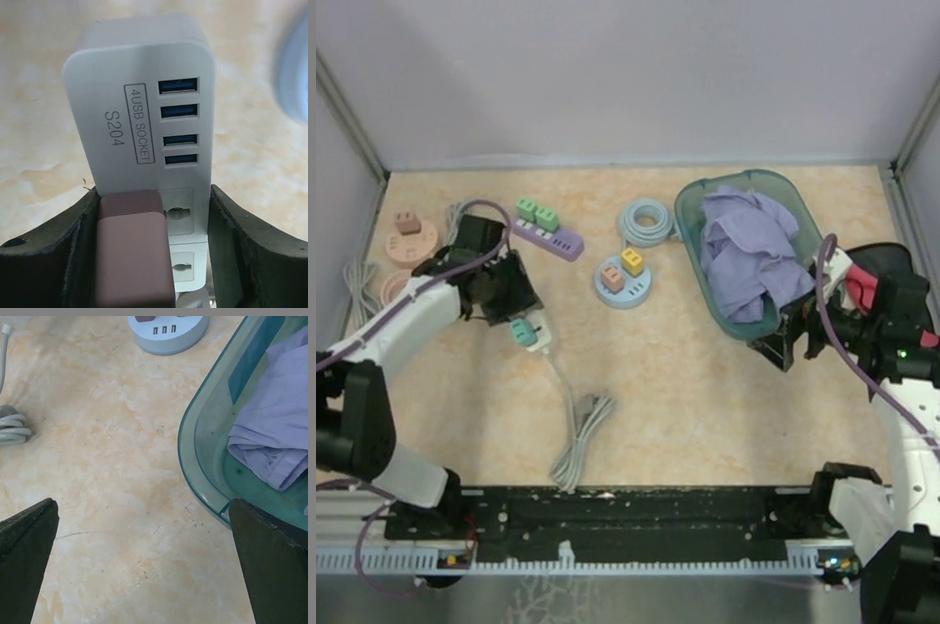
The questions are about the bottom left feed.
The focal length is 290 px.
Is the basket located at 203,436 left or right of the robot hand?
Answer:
right
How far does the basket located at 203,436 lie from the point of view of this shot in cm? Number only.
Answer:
27.6
